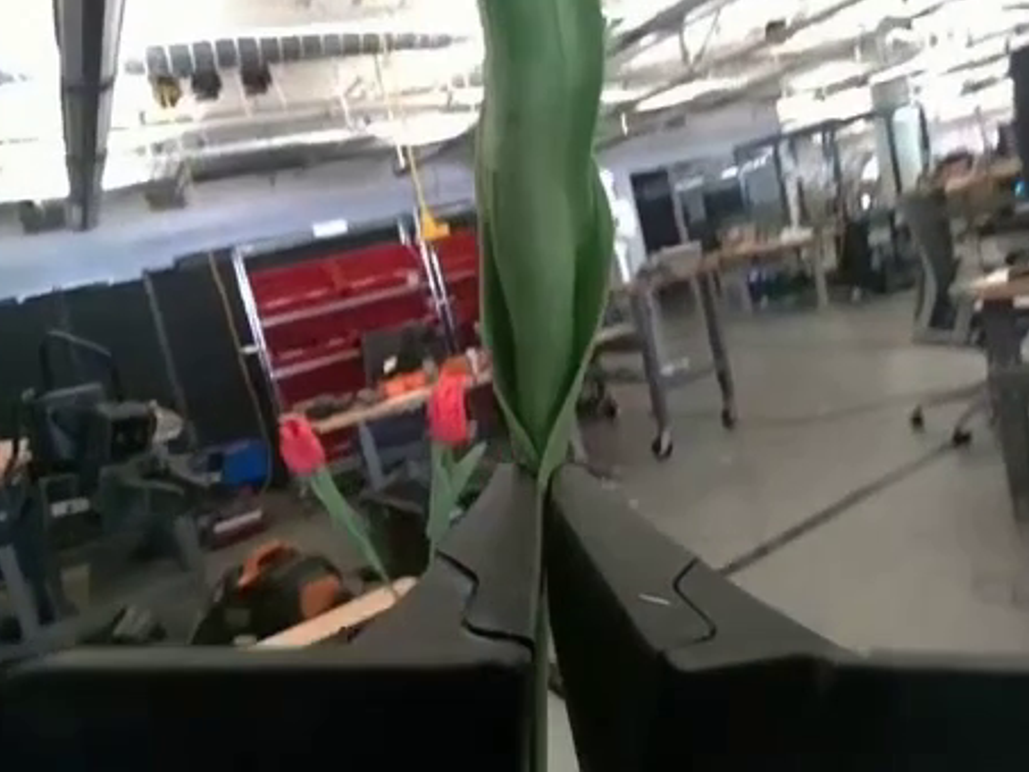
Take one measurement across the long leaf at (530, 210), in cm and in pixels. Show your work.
Physical span ~ 1.7 cm
Opposite edges: (479, 213), (606, 207)
Apparent span = sqrt((606 - 479)**2 + (213 - 207)**2) = 127 px
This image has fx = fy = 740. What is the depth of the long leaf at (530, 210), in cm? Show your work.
Distance from the camera = focal length * physical span / apparent span = 740 * 1.7 / 127 = 9.9 cm
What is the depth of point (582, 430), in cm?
466.3
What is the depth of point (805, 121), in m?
5.026
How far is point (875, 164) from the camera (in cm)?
493.4
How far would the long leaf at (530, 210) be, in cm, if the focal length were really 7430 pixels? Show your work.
Distance from the camera = focal length * physical span / apparent span = 7430 * 1.7 / 127 = 99.5 cm
